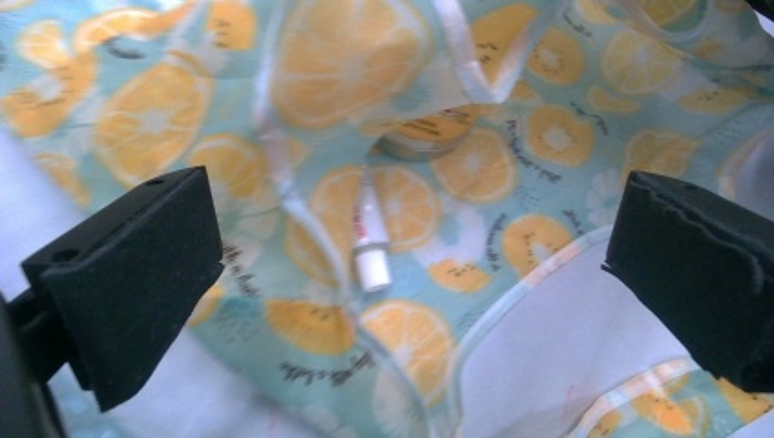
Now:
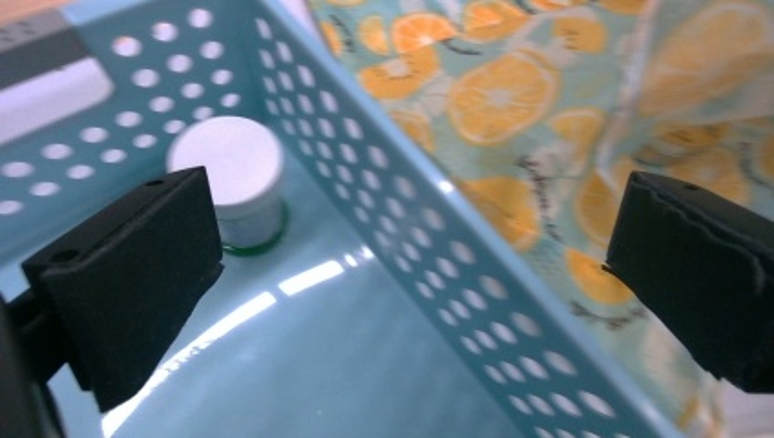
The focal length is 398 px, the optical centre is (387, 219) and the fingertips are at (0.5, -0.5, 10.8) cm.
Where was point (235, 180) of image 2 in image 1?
out of view
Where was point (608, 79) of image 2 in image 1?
[245, 92]
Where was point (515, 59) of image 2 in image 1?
[169, 65]
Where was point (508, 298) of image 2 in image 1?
out of view
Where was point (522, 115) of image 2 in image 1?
[174, 145]
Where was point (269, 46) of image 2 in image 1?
out of view
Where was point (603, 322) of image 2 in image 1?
[327, 378]
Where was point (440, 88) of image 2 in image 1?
[89, 115]
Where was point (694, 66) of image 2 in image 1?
[325, 68]
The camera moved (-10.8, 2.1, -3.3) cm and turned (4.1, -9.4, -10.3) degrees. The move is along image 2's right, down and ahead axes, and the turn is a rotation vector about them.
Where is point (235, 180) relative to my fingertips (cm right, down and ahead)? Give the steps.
In image 1: out of view, so can't triangulate
Depth by eye ~ 14.7 cm
Right of the camera = (x - centre x) * depth / focal length = (235 - 387) * 14.7 / 398 = -5.6 cm
Down from the camera = (y - centre y) * depth / focal length = (180 - 219) * 14.7 / 398 = -1.4 cm
From the fingertips = (right, down, depth) - fingertips = (-5.6, -1.4, 14.7) - (0.5, -0.5, 10.8) = (-6.1, -0.9, 3.9) cm
Between the fingers? no
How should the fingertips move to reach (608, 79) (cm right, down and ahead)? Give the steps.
In image 1: (245, 92)
Lens distortion: small
Without the rotation = (245, 92) rotated by (-4.1, 9.4, 10.3) degrees = (338, 111)
Disparity in x = 338 - 608 = -270 px
Pixels from centre = 338 - 387 = -49 px
Depth = (focal length * move right - pixels from centre * move ahead) / disparity = (398 * (-10.8) - (-49) * (-3.3)) / (-270) = (-4298.4 - 161.7) / (-270) = -4460.1 / (-270) = 16.5 cm
Right of the camera ~ 9.3 cm
Down from the camera ~ -5.9 cm
From the fingertips = (right, down, depth) - fingertips = (9.3, -5.9, 16.5) - (0.5, -0.5, 10.8) = (8.8, -5.4, 5.7) cm
Between the fingers? no
